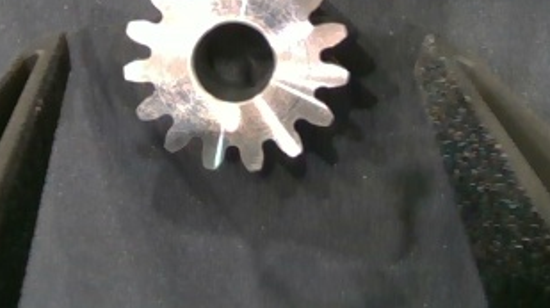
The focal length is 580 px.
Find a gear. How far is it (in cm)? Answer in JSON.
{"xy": [235, 70], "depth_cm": 12.8}
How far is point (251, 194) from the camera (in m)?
0.14
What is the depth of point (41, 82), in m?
0.10
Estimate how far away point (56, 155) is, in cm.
14.1
